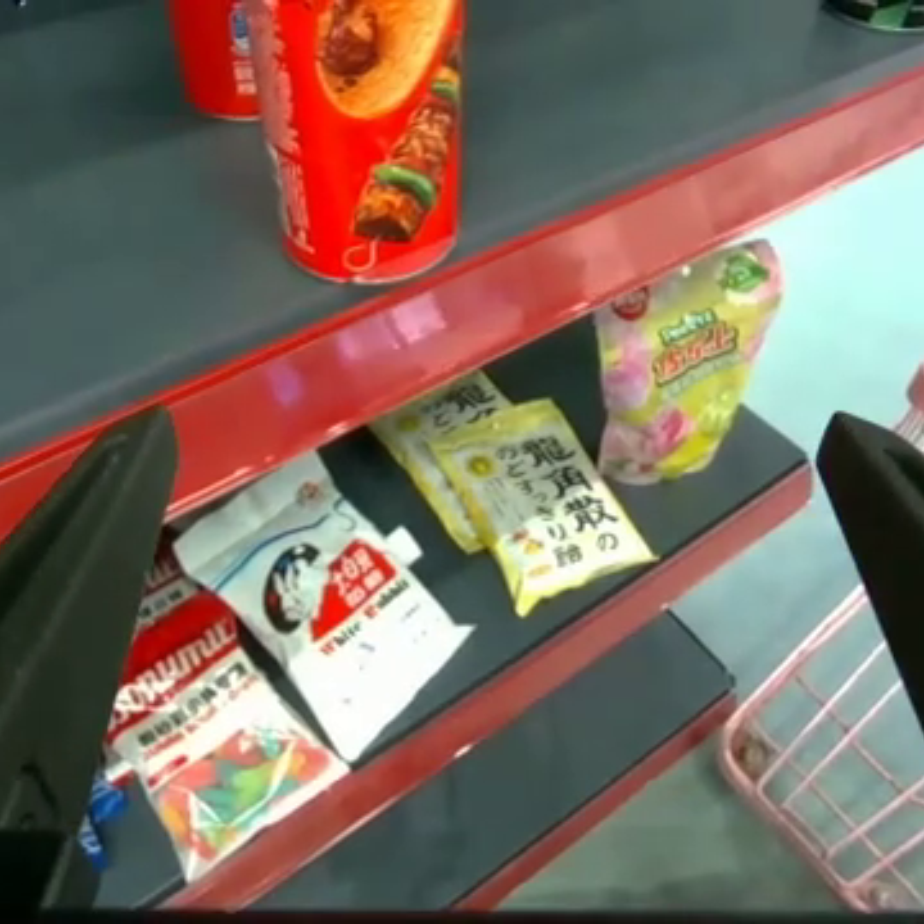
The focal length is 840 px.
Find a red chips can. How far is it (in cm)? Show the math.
Position in the image: (365, 129)
Edges: (268, 142), (460, 142)
Size in the image = 460 − 268 = 192 px
Real size ≈ 6.2 cm
Distance from the camera = focal length × real size ÷ size in the image = 840 × 6.2 ÷ 192 = 27.1 cm
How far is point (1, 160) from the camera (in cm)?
36.0
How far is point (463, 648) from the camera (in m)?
0.664
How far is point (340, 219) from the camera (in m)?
0.276
